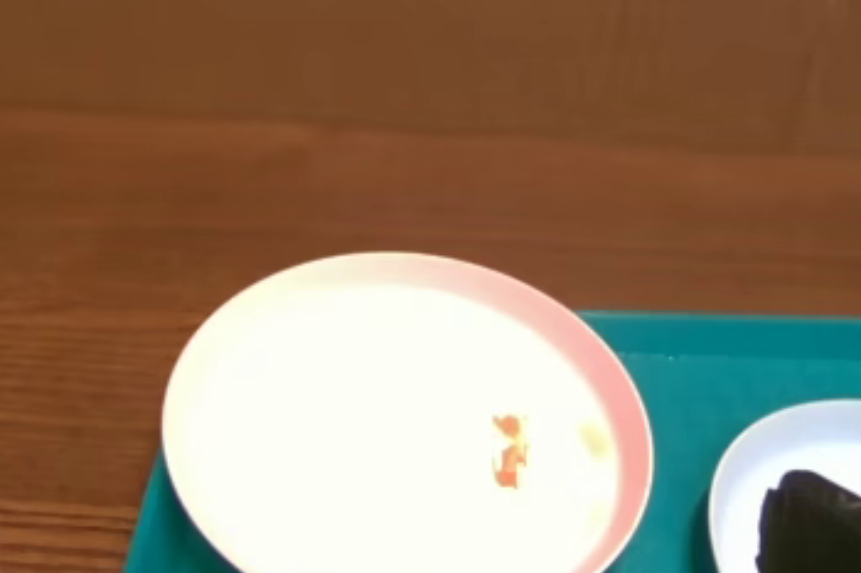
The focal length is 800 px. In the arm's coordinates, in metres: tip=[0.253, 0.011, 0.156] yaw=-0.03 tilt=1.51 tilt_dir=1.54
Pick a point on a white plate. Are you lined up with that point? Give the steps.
White plate: pixel (360, 372)
Going straight down, the gripper lands: below the image
Gap right in the image ≈ 0.003 m
Gap up in the image ≈ 0.207 m
Image right, in the arm's axes = (cos(yaw), sin(yaw)) = (cos(-0.03), sin(-0.03)) = (1.000, -0.030)
Image up, in the arm's axes = (-sin(yaw), cos(yaw)) = (0.030, 1.000)
Move = gap right * image right + gap up * image up = 0.003 * (1.000, -0.030) + 0.207 * (0.030, 1.000) = (0.009, 0.207) m
New position = tip + move = (0.253, 0.011) + (0.009, 0.207) = (0.262, 0.218) m
Length of the move = sqrt(0.009^2 + 0.207^2) = 0.207 m
Lined up (within 0.02 m)? 0.207 >= 0.02, so no
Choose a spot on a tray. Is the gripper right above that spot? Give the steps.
Tray: pixel (722, 370)
Going straight down, the gripper lands: below the image
Gap right in the image ≈ 0.177 m
Gap up in the image ≈ 0.233 m
Image right, in the arm's axes = (cos(yaw), sin(yaw)) = (cos(-0.03), sin(-0.03)) = (1.000, -0.030)
Image up, in the arm's axes = (-sin(yaw), cos(yaw)) = (0.030, 1.000)
Move = gap right * image right + gap up * image up = 0.177 * (1.000, -0.030) + 0.233 * (0.030, 1.000) = (0.184, 0.228) m
New position = tip + move = (0.253, 0.011) + (0.184, 0.228) = (0.437, 0.239) m
Length of the move = sqrt(0.184^2 + 0.228^2) = 0.293 m
Lined up (within 0.02 m)? 0.293 >= 0.02, so no
